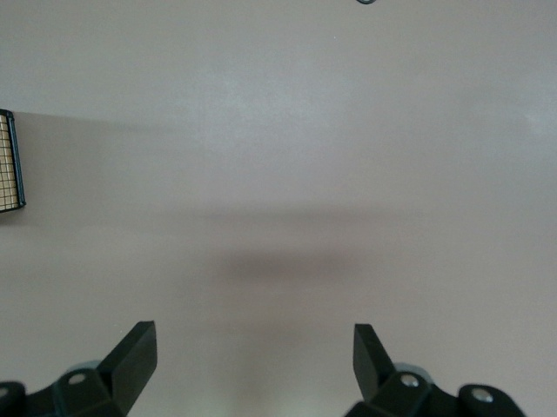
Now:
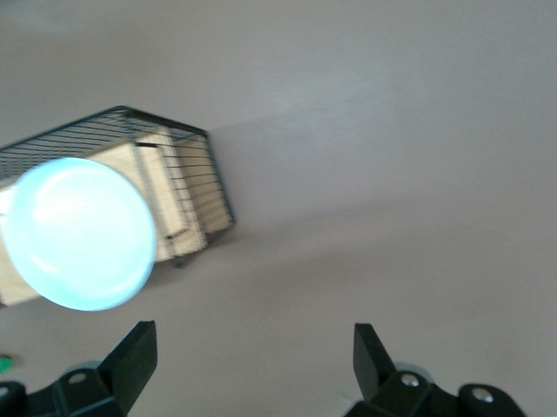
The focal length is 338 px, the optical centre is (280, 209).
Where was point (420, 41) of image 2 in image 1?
[229, 97]
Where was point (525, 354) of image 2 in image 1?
[257, 386]
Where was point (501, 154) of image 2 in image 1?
[274, 215]
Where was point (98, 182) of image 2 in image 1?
out of view
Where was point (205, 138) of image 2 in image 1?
[7, 120]
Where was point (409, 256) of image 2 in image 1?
[178, 281]
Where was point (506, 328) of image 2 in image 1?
[248, 362]
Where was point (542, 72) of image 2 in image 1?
[321, 158]
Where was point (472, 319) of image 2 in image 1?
[221, 348]
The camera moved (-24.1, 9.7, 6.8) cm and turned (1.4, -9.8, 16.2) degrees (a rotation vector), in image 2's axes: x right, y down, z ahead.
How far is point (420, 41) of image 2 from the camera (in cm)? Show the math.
Same point in image 1: (229, 97)
Lens distortion: small
With the camera's turn undone = (229, 97) rotated by (-1.4, 9.8, -16.2) degrees = (259, 118)
Parallax in x = 259 - 420 = -161 px
Pixels from centre = 259 - 280 = -21 px
Depth = (focal length * move right - pixels from centre * move ahead) / parallax = (338 * (-24.1) - (-21) * 6.8) / (-161) = (-8145.8 - (-142.8)) / (-161) = -8003 / (-161) = 49.7 cm
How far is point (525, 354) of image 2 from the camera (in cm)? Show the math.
Same point in image 1: (257, 386)
Lens distortion: small
With the camera's turn undone = (257, 386) rotated by (-1.4, 9.8, -16.2) degrees = (367, 391)
Parallax in x = 367 - 525 = -158 px
Pixels from centre = 367 - 280 = 87 px
Depth = (focal length * move right - pixels from centre * move ahead) / parallax = (338 * (-24.1) - 87 * 6.8) / (-158) = (-8145.8 - 591.6) / (-158) = -8737.4 / (-158) = 55.3 cm
